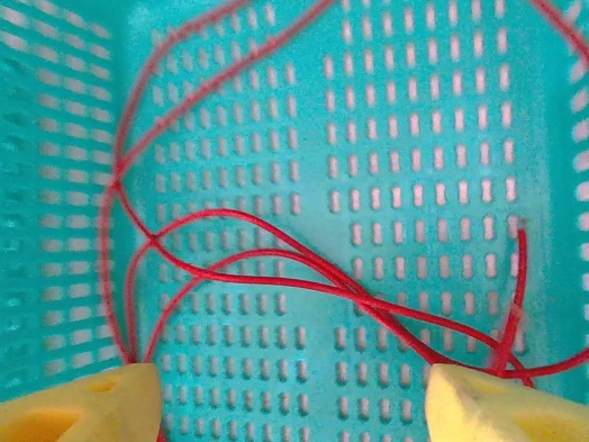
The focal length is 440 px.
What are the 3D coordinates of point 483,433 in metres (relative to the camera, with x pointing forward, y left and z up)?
(0.068, -0.030, -0.033)

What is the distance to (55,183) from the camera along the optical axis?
19.5 centimetres

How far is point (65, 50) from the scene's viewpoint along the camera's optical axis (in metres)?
0.202

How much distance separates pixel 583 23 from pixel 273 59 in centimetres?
12.2

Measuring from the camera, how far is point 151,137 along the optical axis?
0.220 m

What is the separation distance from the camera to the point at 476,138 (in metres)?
0.180

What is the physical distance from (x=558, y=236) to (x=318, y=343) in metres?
0.105

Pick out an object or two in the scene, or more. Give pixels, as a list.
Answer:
- red cables [301, 262]

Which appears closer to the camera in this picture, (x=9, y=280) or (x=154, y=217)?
(x=9, y=280)

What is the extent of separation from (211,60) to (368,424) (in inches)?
7.23

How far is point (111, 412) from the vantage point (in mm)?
71

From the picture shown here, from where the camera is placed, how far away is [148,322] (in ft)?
0.729

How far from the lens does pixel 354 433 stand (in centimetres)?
19.1

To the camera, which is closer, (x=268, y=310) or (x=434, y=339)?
(x=434, y=339)

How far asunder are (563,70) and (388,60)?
6.7 cm

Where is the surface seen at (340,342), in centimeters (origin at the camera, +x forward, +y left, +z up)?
(19.7, -2.0, -5.4)

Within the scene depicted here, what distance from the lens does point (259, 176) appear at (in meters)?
0.209

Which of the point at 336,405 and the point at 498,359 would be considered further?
the point at 336,405
